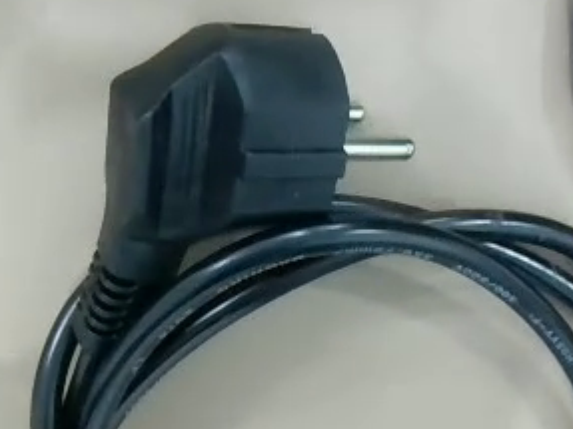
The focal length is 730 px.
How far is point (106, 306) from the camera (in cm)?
13.4
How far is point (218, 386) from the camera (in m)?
0.164
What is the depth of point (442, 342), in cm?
16.6
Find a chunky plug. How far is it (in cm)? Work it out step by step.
Position in the image: (230, 148)
Edges: (107, 194), (344, 80)
Size in the image = √((344 - 107)² + (194 - 80)²) = 263 px
Physical size ≈ 4.6 cm
Distance from the camera = focal length · physical size / size in the image = 730 · 4.6 / 263 = 12.8 cm
